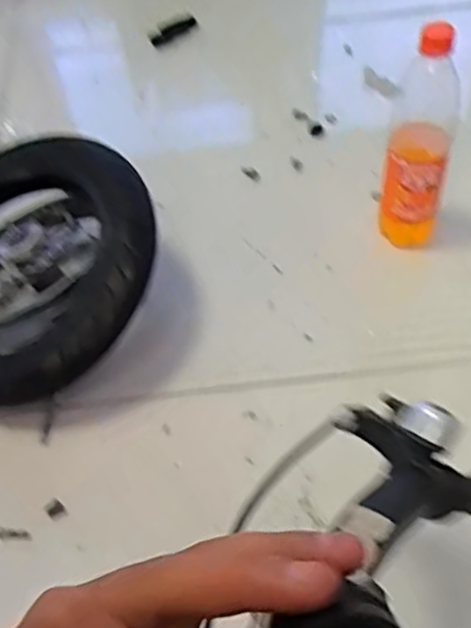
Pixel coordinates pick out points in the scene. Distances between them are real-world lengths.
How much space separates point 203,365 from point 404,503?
1.131ft

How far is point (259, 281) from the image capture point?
79.1cm

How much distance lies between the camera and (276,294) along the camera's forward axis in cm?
78.4

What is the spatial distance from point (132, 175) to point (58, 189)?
13.1 cm

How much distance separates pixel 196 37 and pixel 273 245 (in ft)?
4.50

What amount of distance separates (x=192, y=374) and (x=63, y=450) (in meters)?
0.15

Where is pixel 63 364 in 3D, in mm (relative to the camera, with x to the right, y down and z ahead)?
(-160, 48, 641)

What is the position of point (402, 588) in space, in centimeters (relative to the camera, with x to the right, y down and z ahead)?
(13.9, 23.0, 56.2)

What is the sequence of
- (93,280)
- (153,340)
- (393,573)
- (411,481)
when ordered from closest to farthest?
(411,481) < (393,573) < (93,280) < (153,340)

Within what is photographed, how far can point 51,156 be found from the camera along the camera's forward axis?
2.473ft

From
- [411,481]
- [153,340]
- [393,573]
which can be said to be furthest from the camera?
[153,340]

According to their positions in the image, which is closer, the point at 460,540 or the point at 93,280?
the point at 460,540

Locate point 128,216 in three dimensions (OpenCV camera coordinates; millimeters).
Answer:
(-103, -92, 674)

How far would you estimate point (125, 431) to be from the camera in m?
0.69

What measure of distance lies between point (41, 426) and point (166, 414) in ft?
0.41

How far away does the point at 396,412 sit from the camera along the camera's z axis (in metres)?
0.47

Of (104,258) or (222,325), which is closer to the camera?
(104,258)

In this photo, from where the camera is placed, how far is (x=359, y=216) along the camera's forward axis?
0.85m

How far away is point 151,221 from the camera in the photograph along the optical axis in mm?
685

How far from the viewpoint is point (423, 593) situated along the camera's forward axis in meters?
0.56

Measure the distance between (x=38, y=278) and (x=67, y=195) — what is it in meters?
0.15

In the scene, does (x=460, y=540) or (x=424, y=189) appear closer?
(x=460, y=540)

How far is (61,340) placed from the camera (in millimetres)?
646
